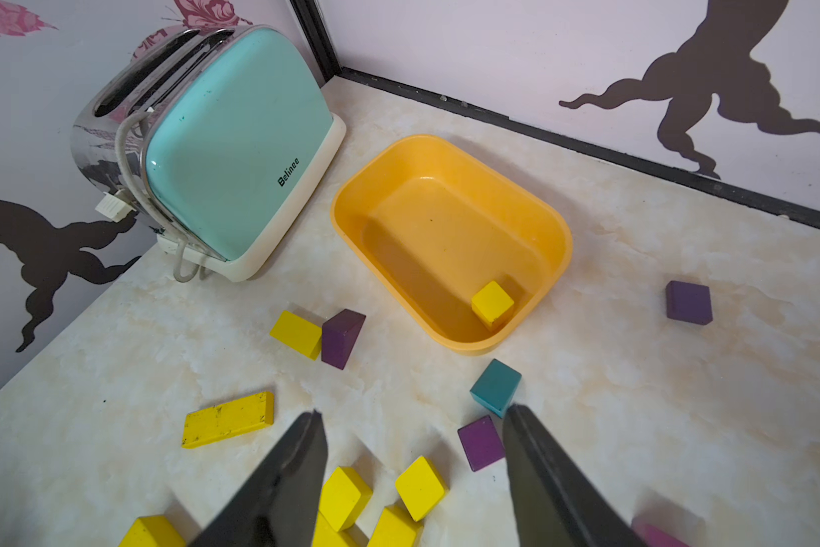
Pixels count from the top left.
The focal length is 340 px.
how much do we translate the arm in the plane perpendicular to the gripper's axis to target the yellow cube seen at column 420, row 484
(in millimetres) Answer: right 5 millimetres; down 191 millimetres
How far apart are the jaw tips and the yellow block seen at column 241, row 416, in millimetres? Answer: 317 millimetres
How far is the green block seen at column 493, row 389 from where the picture was taken, in millimetres? Answer: 287 millimetres
You're trying to reach the green block seen at column 493, row 389. Move left or right? Answer: right
